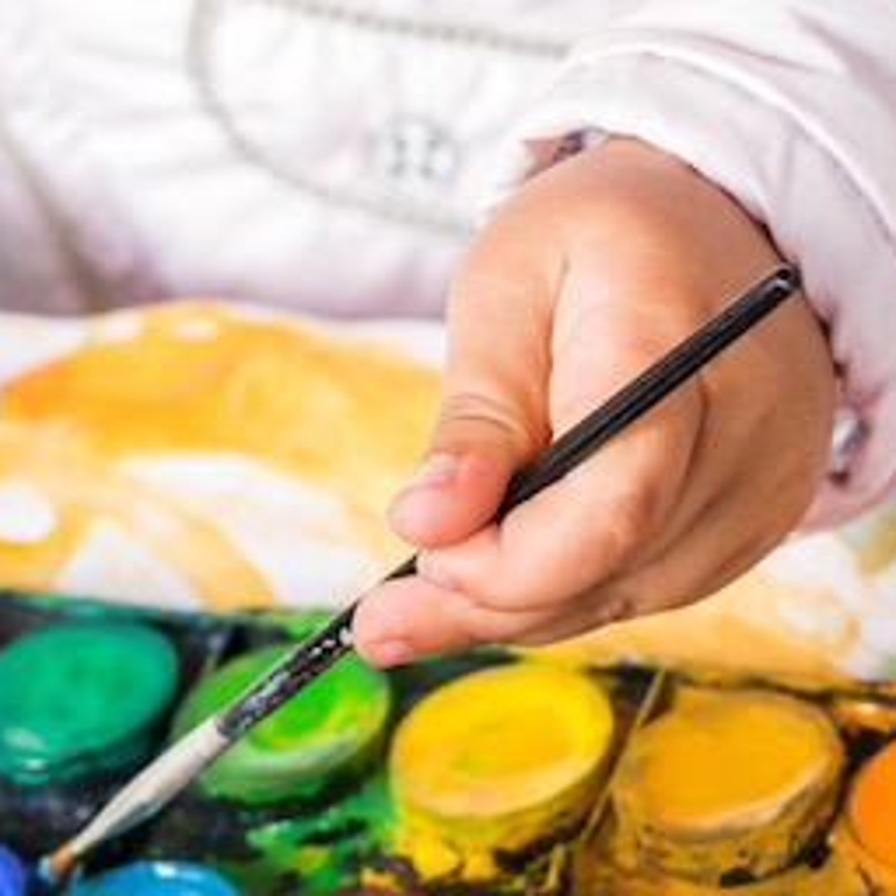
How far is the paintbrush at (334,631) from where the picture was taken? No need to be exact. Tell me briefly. Close to 51 cm.
